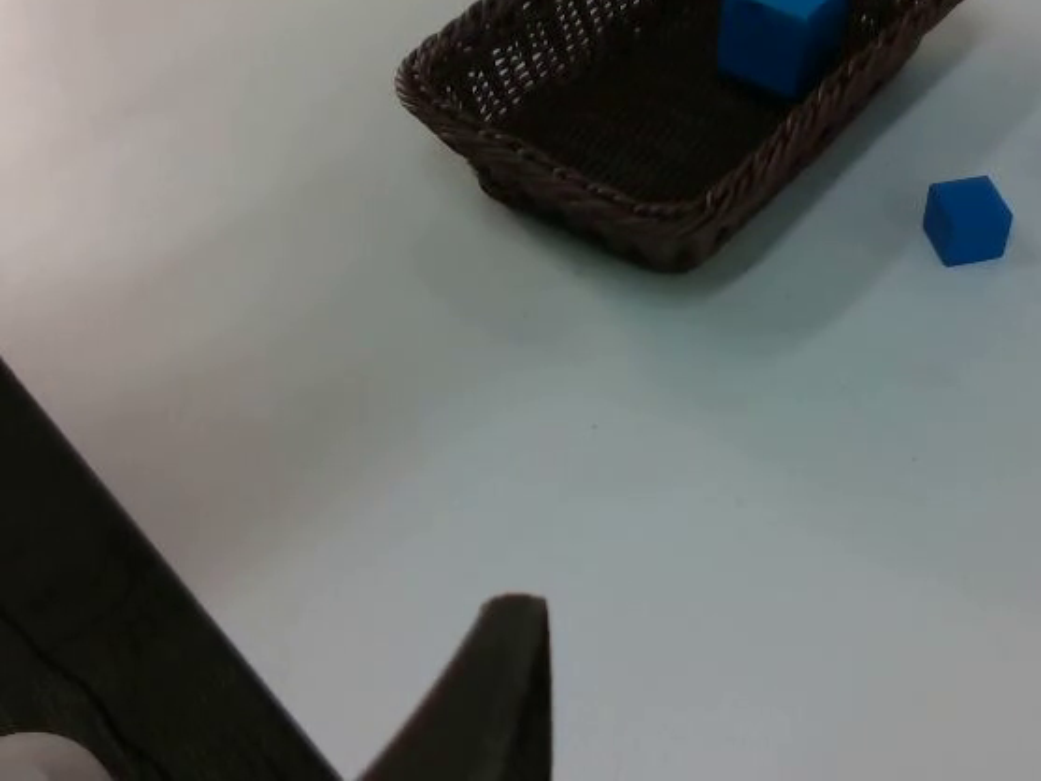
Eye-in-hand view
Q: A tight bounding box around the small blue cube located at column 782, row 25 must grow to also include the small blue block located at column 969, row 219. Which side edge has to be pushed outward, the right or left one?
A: Right
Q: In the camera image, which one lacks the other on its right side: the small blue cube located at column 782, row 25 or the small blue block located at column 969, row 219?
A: The small blue block
